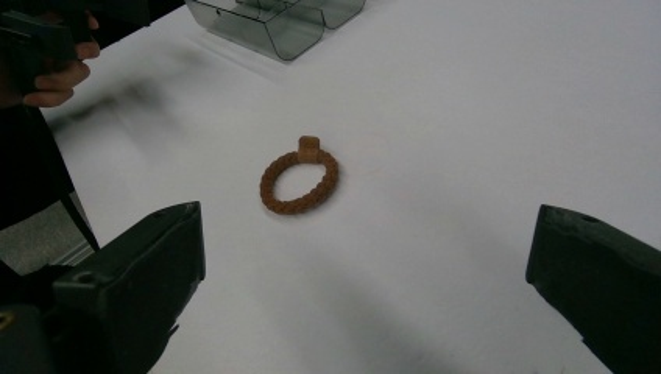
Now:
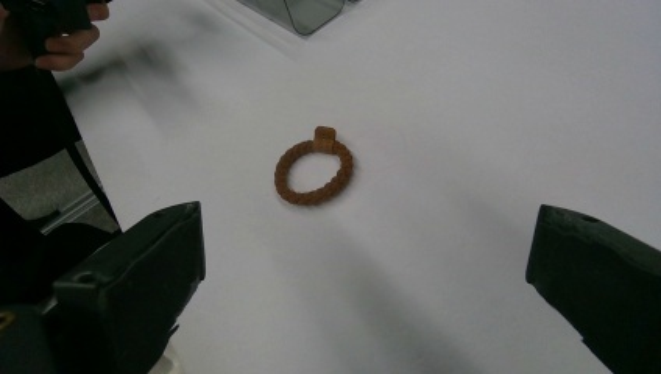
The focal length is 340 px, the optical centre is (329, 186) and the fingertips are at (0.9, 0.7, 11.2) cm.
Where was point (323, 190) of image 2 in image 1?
[309, 197]
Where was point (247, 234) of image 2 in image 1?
[231, 247]
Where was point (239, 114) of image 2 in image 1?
[224, 135]
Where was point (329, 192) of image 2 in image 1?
[315, 198]
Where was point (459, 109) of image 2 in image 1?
[443, 114]
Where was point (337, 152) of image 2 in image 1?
[322, 160]
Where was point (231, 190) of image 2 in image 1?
[216, 206]
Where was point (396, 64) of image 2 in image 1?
[377, 78]
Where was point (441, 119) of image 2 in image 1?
[426, 123]
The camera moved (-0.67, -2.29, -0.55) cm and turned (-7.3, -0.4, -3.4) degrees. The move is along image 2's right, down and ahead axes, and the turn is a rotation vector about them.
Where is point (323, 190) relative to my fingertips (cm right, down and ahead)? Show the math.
Match in image 1: (309, 197)
Lens distortion: small
With the camera's turn undone = (309, 197) rotated by (7.3, 0.4, 3.4) degrees = (312, 152)
Shift in y = 152 - 190 = -38 px
Pixels from centre = 152 - 186 = -34 px
Depth = (focal length × move down - pixels from centre × move ahead) / shift = (340 × (-2.29) - (-34) × (-0.55)) / (-38) = (-778.6 - 18.7) / (-38) = -797.3 / (-38) = 21.0 cm
Right of the camera = (x - centre x) × depth / focal length = (323 - 329) × 21.0 / 340 = -0.4 cm
Down from the camera = (y - centre y) × depth / focal length = (190 - 186) × 21.0 / 340 = 0.2 cm
Offset = (right, down, depth) - fingertips = (-0.4, 0.2, 21.0) - (0.9, 0.7, 11.2) = (-1.3, -0.5, 9.8) cm
Would the fingertips close on that exact spot? no
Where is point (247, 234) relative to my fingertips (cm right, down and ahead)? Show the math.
Match in image 1: (231, 247)
Lens distortion: small
With the camera's turn undone = (231, 247) rotated by (7.3, 0.4, 3.4) degrees = (233, 197)
Shift in y = 197 - 234 = -37 px
Pixels from centre = 197 - 186 = 11 px
Depth = (focal length × move down - pixels from centre × move ahead) / shift = (340 × (-2.29) - 11 × (-0.55)) / (-37) = (-778.6 - (-6.05)) / (-37) = -772.55 / (-37) = 20.9 cm
Right of the camera = (x - centre x) × depth / focal length = (247 - 329) × 20.9 / 340 = -5.0 cm
Down from the camera = (y - centre y) × depth / focal length = (234 - 186) × 20.9 / 340 = 3.0 cm
Offset = (right, down, depth) - fingertips = (-5.0, 3.0, 20.9) - (0.9, 0.7, 11.2) = (-5.9, 2.3, 9.7) cm
Would the fingertips close on that exact spot? no
